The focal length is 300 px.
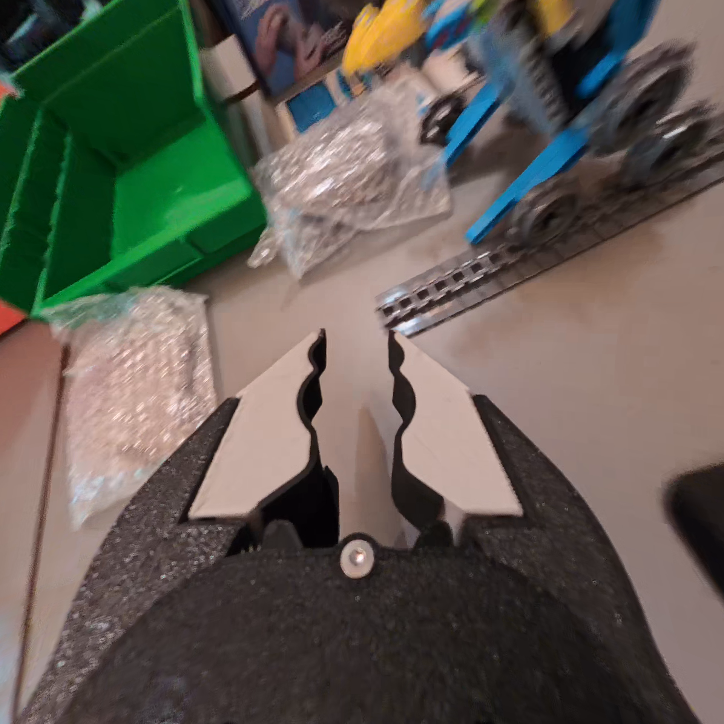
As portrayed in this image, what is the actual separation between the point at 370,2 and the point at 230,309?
1.158ft

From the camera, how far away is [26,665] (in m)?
0.192

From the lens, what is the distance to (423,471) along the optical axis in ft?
0.233

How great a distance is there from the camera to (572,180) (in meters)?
0.156

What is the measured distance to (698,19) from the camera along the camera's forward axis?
21.0 centimetres

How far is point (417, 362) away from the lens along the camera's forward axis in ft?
0.360

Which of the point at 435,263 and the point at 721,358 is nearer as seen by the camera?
the point at 721,358

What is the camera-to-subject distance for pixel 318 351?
122 millimetres

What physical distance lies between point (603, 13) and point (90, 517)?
0.396 m

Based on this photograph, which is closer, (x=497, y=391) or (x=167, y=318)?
(x=497, y=391)

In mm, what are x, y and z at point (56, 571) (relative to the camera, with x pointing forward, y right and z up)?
(210, -211, -145)

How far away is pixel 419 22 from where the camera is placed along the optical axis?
10.5 cm

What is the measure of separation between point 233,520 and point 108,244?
0.398m

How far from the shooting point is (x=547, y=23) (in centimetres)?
12.0

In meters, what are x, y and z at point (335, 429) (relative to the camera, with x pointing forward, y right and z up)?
(0.188, -0.016, -0.042)

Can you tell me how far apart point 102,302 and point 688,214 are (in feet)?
1.288

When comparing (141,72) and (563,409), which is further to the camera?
(141,72)

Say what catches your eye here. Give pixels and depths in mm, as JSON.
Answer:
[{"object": "green bin", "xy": [117, 164], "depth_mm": 396}, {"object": "vehicle", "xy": [587, 90], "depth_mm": 145}]
